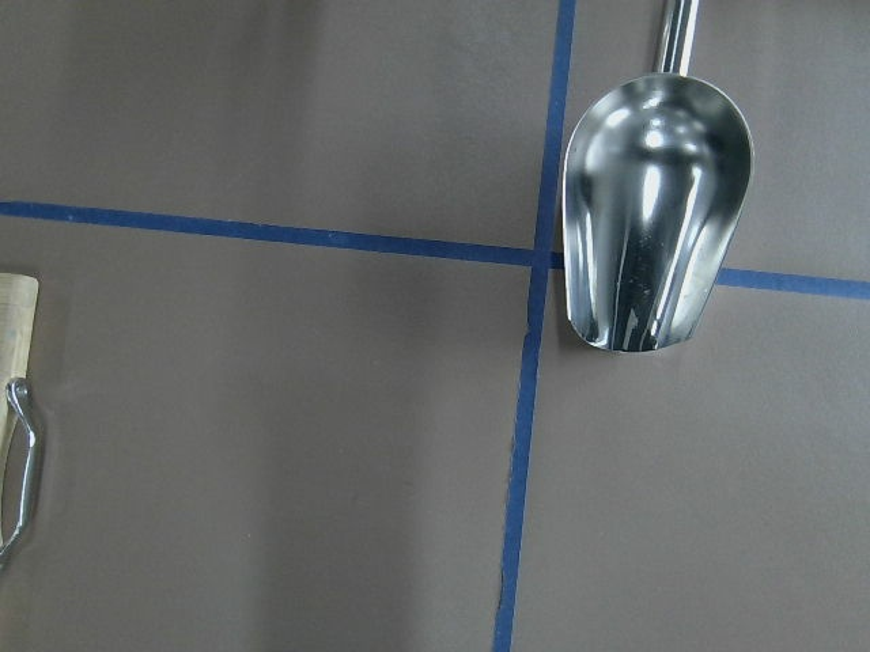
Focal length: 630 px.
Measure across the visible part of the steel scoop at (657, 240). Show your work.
True size ≈ 18.0 cm
Edges: (657, 50), (657, 348)
Apparent size = 348 - 50 = 298 px
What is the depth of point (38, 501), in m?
0.38
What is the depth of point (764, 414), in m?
0.36
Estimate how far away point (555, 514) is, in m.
0.36
